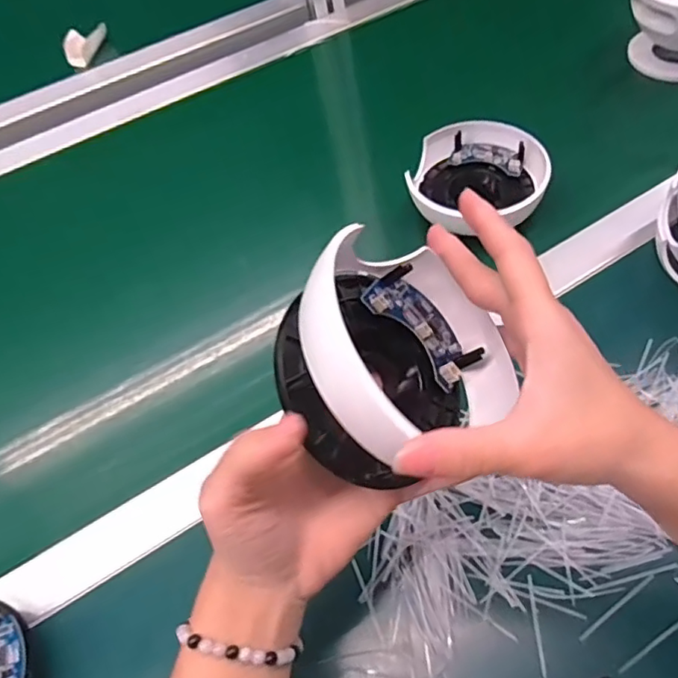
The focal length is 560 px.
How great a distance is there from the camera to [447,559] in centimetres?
32.5

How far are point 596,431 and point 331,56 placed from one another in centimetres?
70.1

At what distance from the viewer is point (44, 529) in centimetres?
66.6

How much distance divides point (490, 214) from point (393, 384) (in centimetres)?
9.5

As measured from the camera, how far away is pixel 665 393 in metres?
0.357

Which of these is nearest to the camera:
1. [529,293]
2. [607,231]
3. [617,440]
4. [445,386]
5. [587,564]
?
[617,440]

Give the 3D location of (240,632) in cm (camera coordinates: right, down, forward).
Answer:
(-4.0, 12.6, 24.1)

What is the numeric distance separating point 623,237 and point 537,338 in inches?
11.00

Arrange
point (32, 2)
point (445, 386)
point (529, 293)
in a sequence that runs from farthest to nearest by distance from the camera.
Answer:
point (32, 2)
point (445, 386)
point (529, 293)

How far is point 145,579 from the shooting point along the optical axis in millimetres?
357

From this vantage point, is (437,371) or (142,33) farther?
(142,33)

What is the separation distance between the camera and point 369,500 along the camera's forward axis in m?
0.262

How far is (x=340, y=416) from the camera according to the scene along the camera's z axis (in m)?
0.214

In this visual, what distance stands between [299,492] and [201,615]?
6.6cm

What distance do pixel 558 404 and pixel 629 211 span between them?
29.6cm

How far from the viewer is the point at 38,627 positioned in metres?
0.342

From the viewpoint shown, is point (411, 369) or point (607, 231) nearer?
point (411, 369)

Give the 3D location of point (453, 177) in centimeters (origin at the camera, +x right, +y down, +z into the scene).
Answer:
(10.4, -13.8, 49.2)

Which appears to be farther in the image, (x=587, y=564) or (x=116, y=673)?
(x=116, y=673)

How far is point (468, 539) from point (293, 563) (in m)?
0.132

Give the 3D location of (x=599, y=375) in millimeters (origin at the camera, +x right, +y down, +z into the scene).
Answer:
(104, 15, 209)

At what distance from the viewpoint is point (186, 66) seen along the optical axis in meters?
0.779

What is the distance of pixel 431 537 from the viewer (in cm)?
33.2
